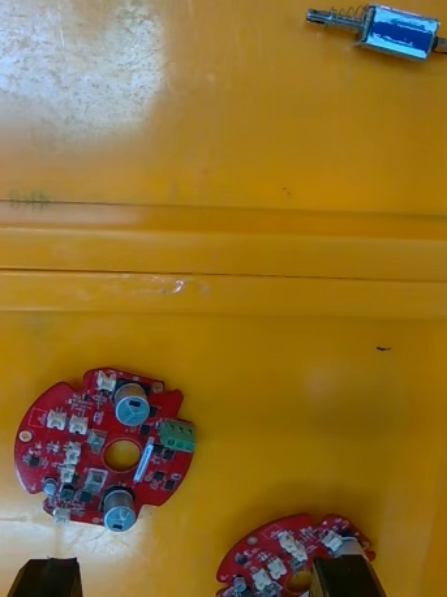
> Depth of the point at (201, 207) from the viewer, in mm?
244 millimeters
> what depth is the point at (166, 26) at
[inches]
8.9 inches
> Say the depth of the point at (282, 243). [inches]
7.3 inches
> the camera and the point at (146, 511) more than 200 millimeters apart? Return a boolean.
True
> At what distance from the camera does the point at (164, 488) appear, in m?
0.273 meters
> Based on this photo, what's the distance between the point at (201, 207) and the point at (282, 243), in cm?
7.0 centimeters
